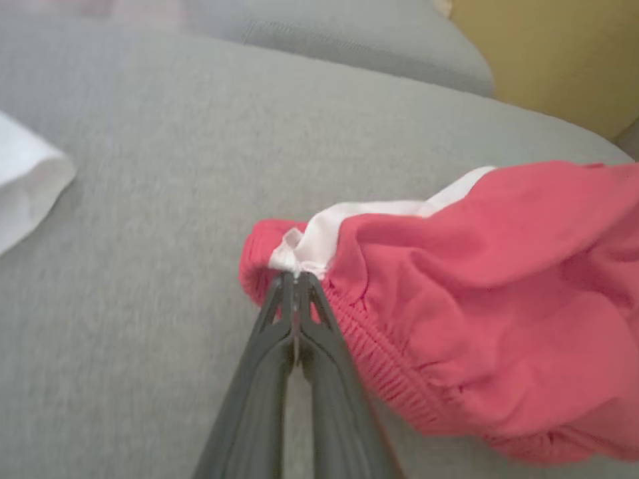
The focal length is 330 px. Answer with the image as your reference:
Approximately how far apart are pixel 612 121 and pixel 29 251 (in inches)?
39.95

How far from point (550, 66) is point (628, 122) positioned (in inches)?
10.83

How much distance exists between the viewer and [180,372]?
0.393 ft

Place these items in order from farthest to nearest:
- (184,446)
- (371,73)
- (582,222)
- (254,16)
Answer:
(254,16), (371,73), (582,222), (184,446)

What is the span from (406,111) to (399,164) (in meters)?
0.092

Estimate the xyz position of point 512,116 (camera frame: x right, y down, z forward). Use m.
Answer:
(0.238, -0.152, 0.419)

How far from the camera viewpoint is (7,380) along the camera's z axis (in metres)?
0.098

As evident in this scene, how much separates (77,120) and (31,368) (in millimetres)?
137

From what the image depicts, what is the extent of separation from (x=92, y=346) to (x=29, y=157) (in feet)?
0.270

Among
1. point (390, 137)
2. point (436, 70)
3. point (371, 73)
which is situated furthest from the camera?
point (436, 70)

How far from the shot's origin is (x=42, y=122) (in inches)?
6.45

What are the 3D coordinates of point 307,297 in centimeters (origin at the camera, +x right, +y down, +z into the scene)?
(-0.3, 1.6, 8.9)

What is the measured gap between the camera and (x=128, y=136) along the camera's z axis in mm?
177

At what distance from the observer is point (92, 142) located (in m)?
0.167

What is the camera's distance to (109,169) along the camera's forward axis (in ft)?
0.524

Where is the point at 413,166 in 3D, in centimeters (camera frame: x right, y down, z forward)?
(7.0, -5.5, 25.4)

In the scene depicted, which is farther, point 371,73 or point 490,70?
point 490,70

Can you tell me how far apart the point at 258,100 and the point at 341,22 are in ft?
1.271

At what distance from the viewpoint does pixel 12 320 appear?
0.108m

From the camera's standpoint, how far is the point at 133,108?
0.193m

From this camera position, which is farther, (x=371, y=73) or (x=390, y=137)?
(x=371, y=73)

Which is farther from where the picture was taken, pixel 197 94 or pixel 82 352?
pixel 197 94

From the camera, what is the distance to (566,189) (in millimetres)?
179
